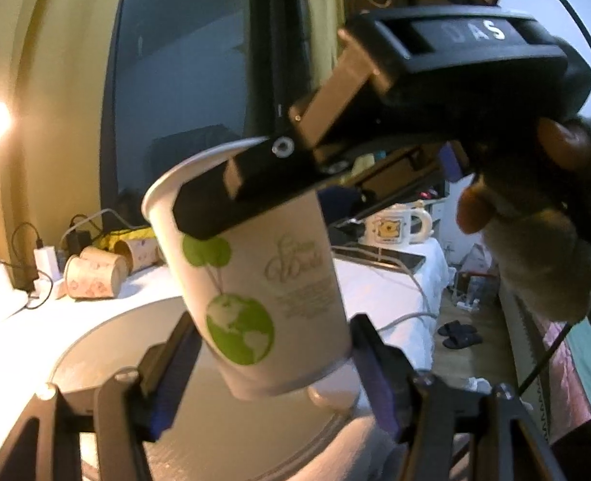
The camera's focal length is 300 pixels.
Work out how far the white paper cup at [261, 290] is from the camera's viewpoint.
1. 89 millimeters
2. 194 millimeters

1. 89 millimeters

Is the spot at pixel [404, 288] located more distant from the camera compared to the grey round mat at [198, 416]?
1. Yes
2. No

1. Yes

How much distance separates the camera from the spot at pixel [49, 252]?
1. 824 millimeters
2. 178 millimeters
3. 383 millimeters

3. 383 millimeters

